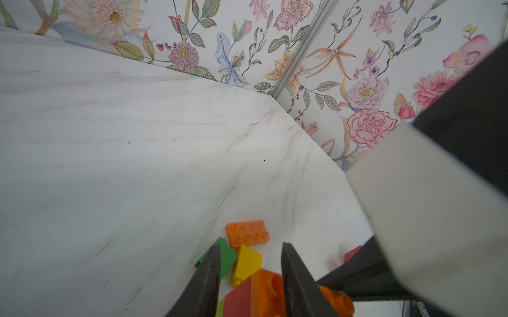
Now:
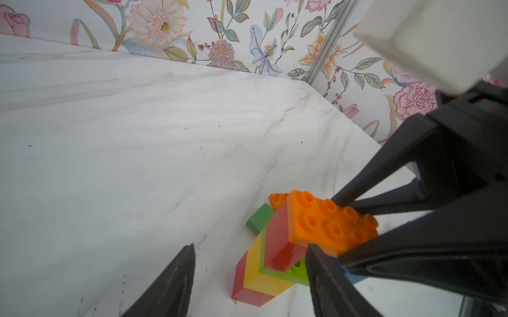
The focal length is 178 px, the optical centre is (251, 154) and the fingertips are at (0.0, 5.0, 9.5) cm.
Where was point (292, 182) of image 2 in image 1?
[252, 207]
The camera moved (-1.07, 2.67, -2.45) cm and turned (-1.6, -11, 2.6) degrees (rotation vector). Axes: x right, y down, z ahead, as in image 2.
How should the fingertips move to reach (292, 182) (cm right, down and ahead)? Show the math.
Same point in image 1: (252, 207)
Lens distortion: small, but non-square pixels can throw off triangulation
Estimated depth ≈ 32.5 cm
Right of the camera ≈ 7.4 cm
Down from the camera ≈ 4.9 cm
From the fingertips = (right, down, depth) − fingertips = (7.4, 4.9, 32.5) − (0.0, 5.0, 9.5) = (7.4, -0.1, 23.0) cm
Would the fingertips close on that exact spot? no
